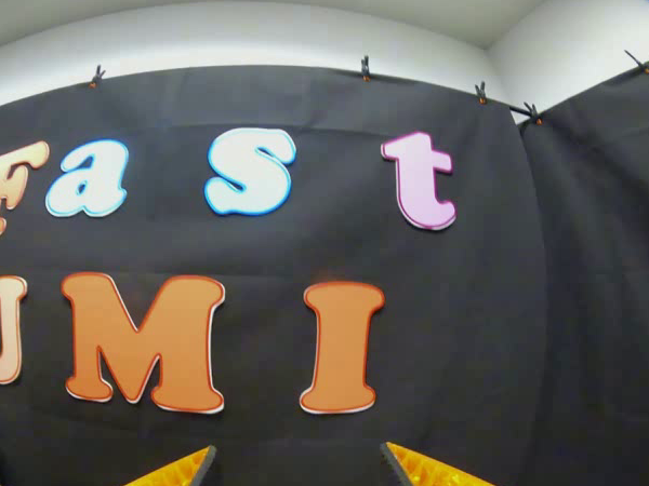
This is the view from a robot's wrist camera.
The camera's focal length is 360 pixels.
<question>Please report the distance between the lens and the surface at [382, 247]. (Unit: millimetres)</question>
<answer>726</answer>
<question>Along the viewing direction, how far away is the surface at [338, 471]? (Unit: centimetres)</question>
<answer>57.4</answer>
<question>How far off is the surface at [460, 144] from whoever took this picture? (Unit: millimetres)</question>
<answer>860</answer>
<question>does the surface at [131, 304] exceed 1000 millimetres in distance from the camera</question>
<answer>no</answer>
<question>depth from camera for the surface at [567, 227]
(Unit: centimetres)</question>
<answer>76.5</answer>
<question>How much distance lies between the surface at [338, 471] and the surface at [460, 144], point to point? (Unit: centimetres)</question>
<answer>95.5</answer>
